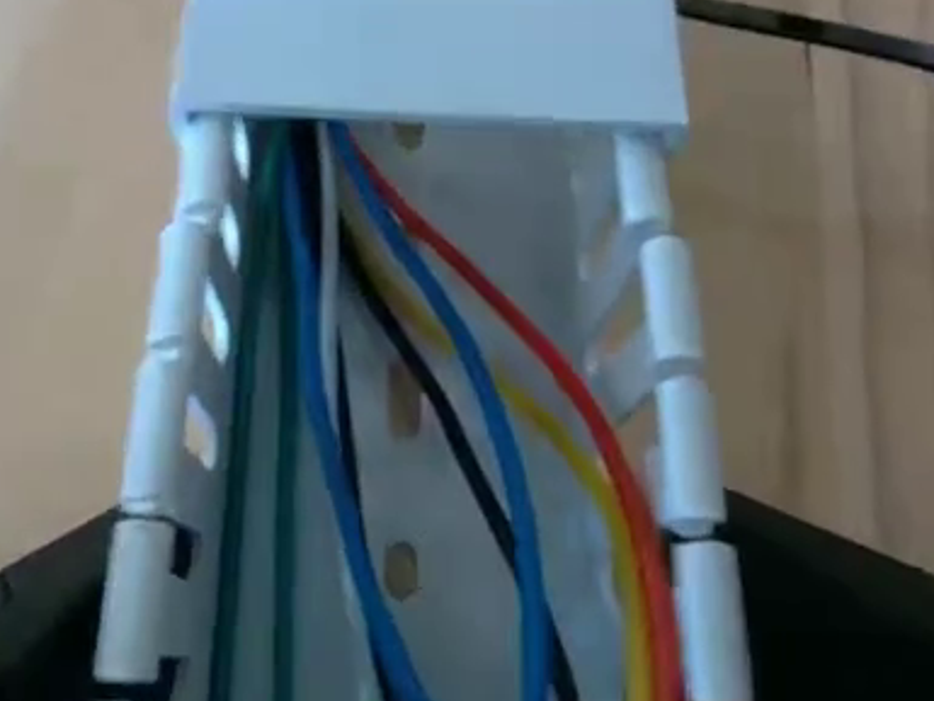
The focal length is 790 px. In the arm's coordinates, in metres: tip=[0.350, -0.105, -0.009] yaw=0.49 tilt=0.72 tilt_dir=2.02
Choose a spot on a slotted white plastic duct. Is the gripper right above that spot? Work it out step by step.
Slotted white plastic duct: at (520, 224)
Spot straight below the gripper: (432, 520)
Offset right in the image: about 0.016 m
Offset up in the image: about 0.048 m
Image right, in the arm's axes = (cos(yaw), sin(yaw)) = (cos(0.49), sin(0.49)) = (0.882, 0.471)
Image up, in the arm's axes = (-sin(yaw), cos(yaw)) = (-0.471, 0.882)
Move = offset right * image right + offset up * image up = 0.016 * (0.882, 0.471) + 0.048 * (-0.471, 0.882) = (-0.008, 0.050) m
New position = tip + move = (0.350, -0.105) + (-0.008, 0.050) = (0.342, -0.055) m
Length of the move = sqrt((-0.008)^2 + 0.050^2) = 0.051 m
Lined up (within 0.02 m)? 0.051 >= 0.02, so no
